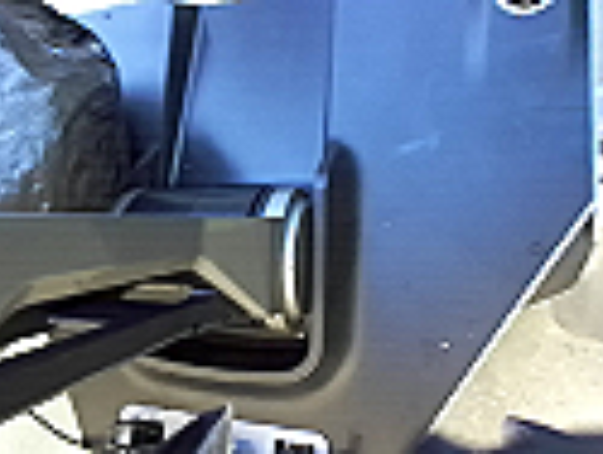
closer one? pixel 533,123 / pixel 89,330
Pixel 89,330
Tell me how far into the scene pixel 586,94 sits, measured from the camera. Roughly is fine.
36 cm
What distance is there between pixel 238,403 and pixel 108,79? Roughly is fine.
30 cm
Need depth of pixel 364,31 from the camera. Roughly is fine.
42 cm
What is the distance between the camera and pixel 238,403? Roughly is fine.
40 cm
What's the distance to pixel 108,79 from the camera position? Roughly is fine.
35 cm
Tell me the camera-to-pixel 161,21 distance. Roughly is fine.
50 cm
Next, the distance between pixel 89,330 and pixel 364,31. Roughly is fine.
36 cm
